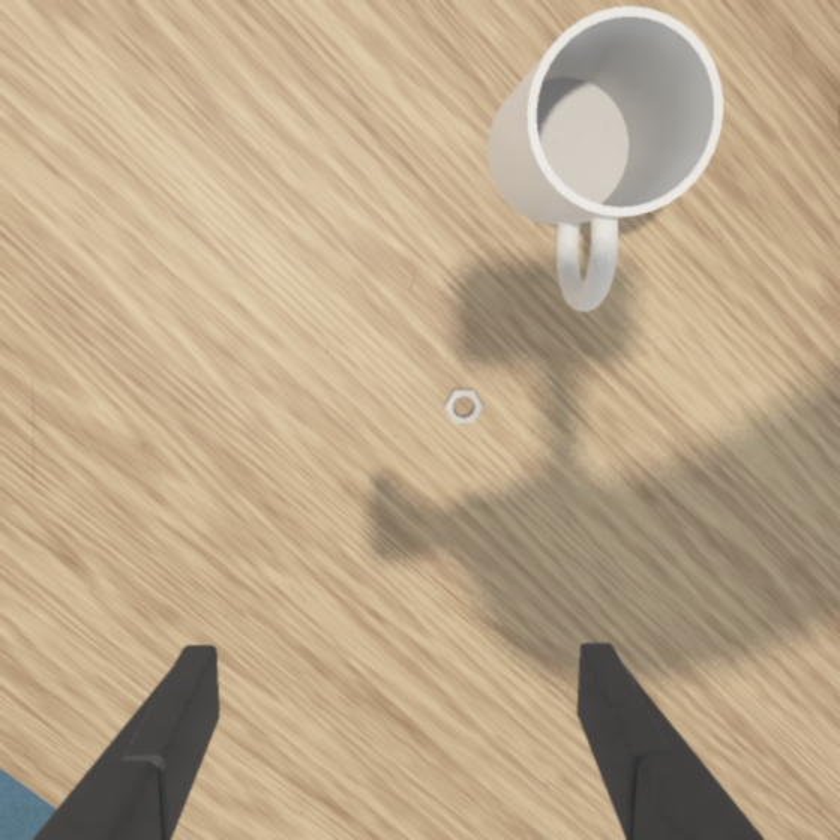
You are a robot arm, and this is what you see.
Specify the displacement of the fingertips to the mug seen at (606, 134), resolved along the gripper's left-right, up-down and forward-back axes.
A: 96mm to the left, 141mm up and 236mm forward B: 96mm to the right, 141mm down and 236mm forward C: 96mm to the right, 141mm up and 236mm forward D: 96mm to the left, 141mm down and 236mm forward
C
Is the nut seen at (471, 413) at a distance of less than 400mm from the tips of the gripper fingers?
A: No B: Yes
B
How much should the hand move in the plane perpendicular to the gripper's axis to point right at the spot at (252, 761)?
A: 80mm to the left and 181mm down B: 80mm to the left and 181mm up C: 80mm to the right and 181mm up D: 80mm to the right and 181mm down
A
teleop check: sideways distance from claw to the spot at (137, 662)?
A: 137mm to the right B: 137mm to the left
B
